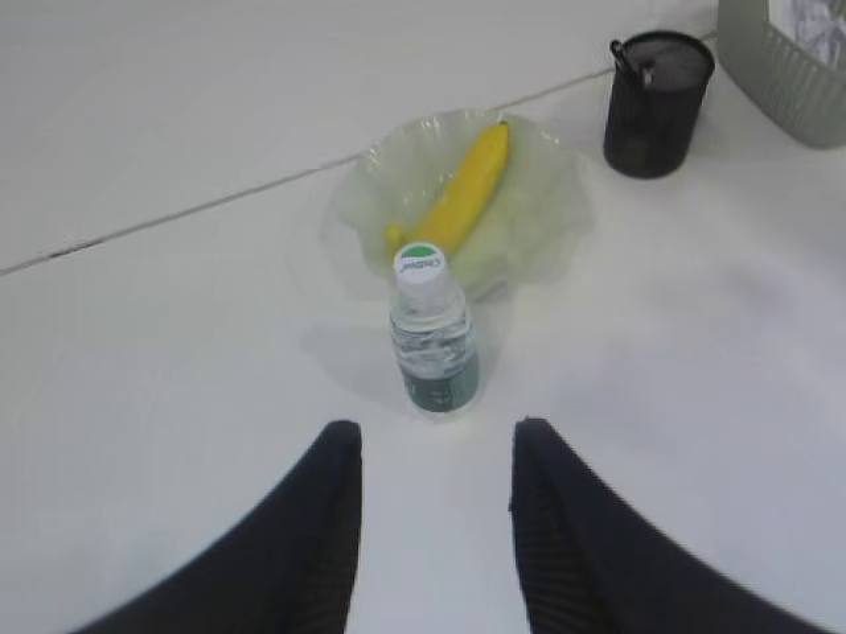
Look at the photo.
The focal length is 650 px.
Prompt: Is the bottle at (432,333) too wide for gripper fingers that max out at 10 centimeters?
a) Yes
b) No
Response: b) No

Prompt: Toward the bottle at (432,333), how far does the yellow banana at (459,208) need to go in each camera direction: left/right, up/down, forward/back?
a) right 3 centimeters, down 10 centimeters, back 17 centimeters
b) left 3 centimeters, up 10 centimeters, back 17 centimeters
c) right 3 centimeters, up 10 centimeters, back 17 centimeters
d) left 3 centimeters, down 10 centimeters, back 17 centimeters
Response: d) left 3 centimeters, down 10 centimeters, back 17 centimeters

